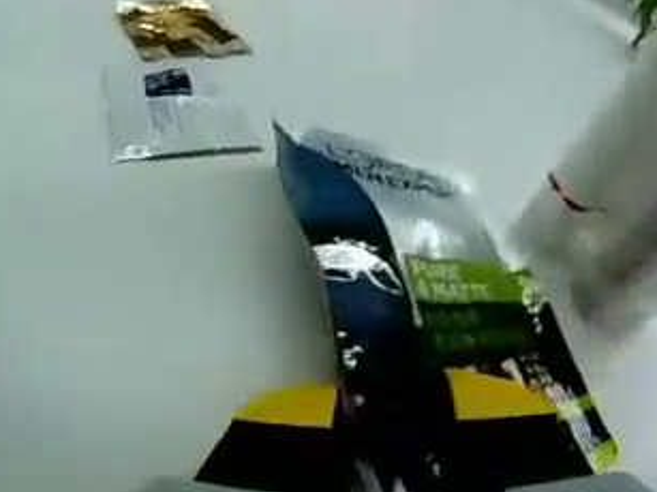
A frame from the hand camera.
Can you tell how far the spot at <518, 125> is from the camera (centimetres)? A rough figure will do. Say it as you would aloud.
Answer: twenty-nine centimetres
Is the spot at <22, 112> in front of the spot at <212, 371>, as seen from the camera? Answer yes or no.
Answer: no
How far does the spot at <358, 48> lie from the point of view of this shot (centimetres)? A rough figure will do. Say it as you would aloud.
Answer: twenty-eight centimetres
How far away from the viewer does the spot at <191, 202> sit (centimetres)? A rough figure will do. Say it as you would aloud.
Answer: sixteen centimetres
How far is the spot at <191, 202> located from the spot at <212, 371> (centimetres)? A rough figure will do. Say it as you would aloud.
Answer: six centimetres
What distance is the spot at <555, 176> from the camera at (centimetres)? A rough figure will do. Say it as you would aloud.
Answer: nineteen centimetres
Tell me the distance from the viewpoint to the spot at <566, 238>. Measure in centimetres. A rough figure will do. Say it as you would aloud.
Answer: nineteen centimetres
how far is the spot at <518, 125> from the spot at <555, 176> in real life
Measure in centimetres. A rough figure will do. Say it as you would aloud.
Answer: twelve centimetres
